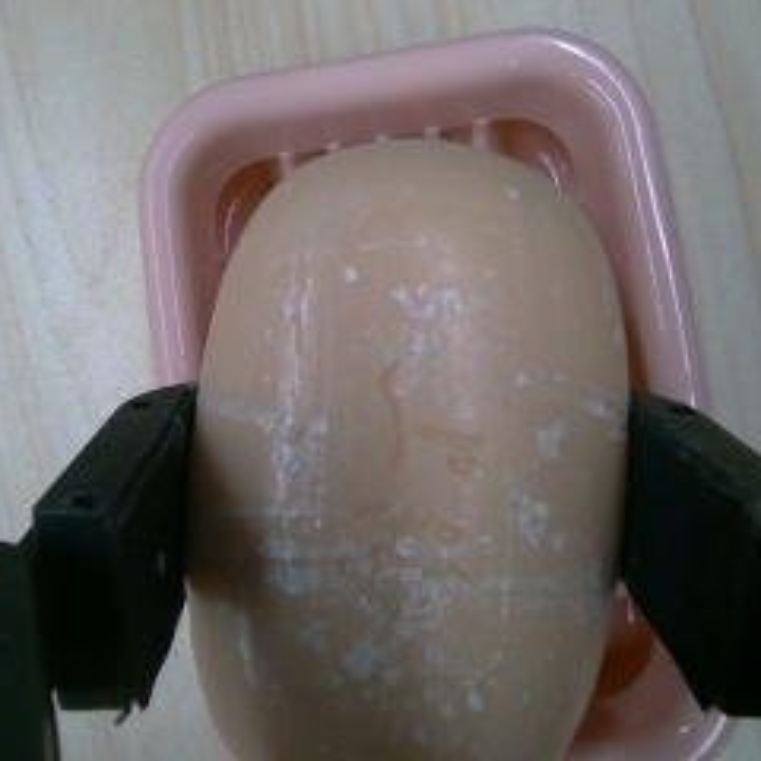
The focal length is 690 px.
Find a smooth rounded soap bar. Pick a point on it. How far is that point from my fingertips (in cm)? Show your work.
Where the fingertips would meet: pixel (386, 420), depth ≈ 11.2 cm
Smooth rounded soap bar: pixel (410, 435), depth ≈ 7.5 cm
Ahead = object depth − fingertip depth = 7.5 − 11.2 = -3.7 cm
Right of the fingertips ≈ 0.0 cm
Down from the fingertips ≈ 0.0 cm
Straight-line distance = √(ahead² + right² + down²) = √((-3.7)² + 0.0² + 0.0²) = 3.7 cm
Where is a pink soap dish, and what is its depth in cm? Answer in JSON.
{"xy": [521, 93], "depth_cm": 11.3}
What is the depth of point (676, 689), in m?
0.11
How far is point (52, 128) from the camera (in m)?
0.15
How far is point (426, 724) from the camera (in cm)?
7.3
